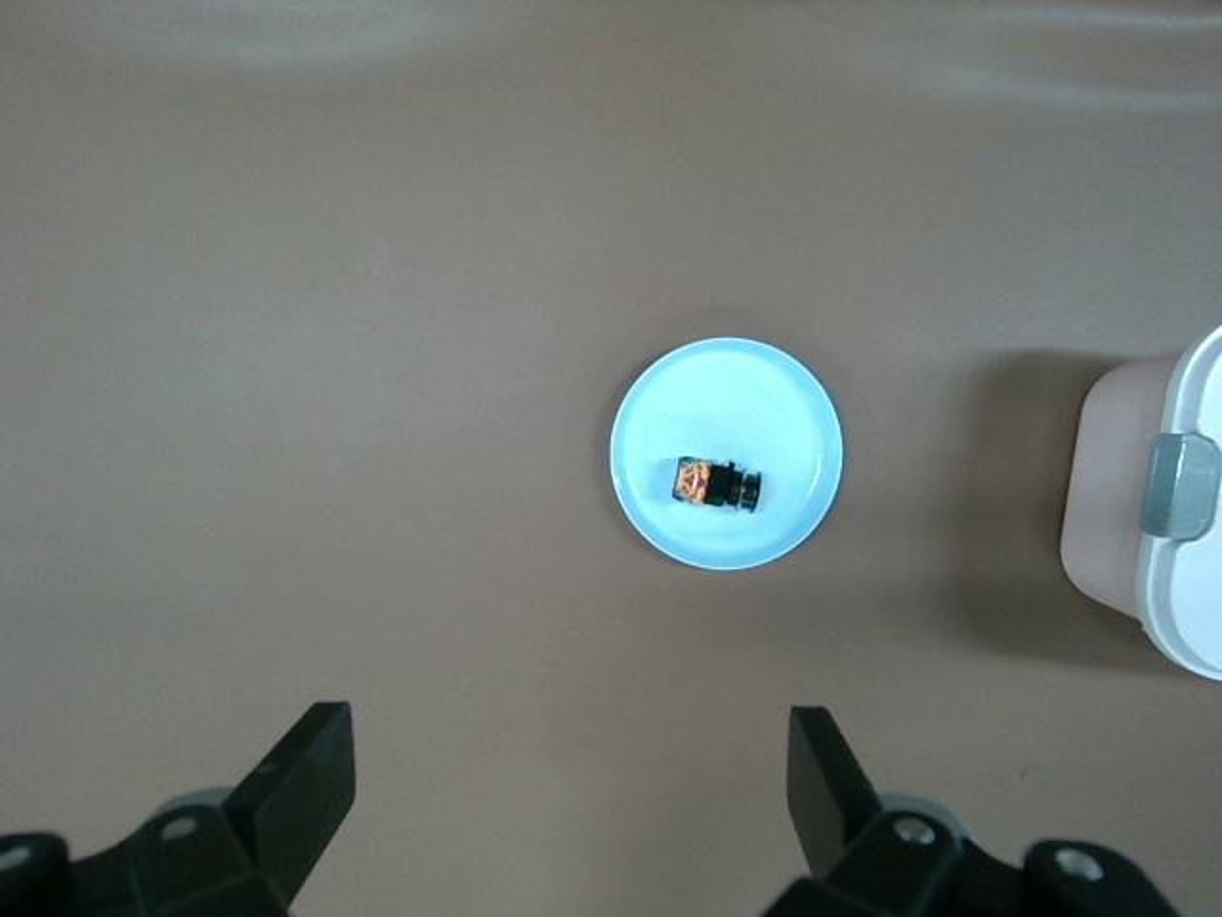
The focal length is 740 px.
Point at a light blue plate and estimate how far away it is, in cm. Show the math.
Position in the image: (722, 400)
Endpoints: (610, 453), (841, 453)
Size in the image = 841 − 610 = 231 px
Real size ≈ 18.6 cm
Depth = focal length × real size / size in the image = 740 × 18.6 / 231 = 59.6 cm
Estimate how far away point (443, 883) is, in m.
0.630
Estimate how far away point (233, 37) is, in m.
0.595
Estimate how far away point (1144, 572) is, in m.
0.467
